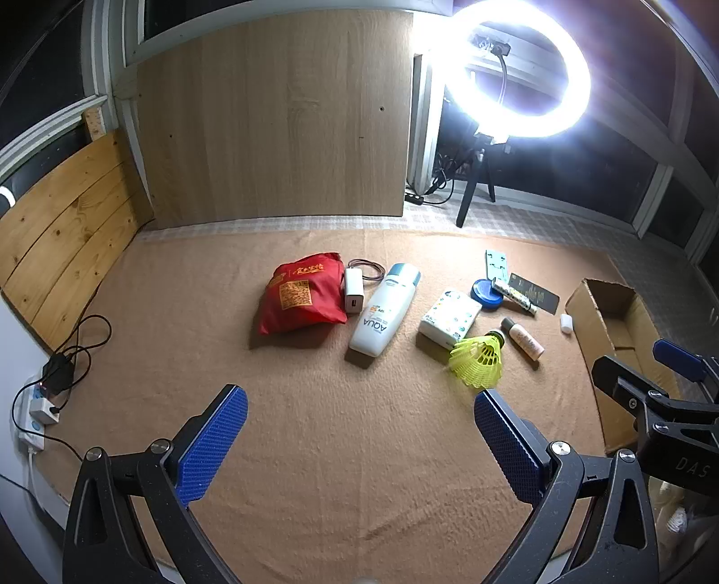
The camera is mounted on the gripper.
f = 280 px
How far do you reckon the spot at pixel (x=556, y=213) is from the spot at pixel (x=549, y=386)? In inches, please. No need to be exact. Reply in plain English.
It comes to 24 in.
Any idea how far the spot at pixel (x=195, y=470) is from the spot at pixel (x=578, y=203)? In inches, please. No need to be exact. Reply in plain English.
The distance is about 42 in.
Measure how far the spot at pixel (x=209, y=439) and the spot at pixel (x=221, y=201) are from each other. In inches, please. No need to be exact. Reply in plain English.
~22 in
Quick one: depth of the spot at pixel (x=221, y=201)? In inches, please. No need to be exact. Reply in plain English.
It's 20 in away.
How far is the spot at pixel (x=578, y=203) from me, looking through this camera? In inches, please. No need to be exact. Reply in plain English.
I'd say 26 in.
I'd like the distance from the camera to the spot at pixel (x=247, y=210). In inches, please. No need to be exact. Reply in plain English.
Approximately 21 in.
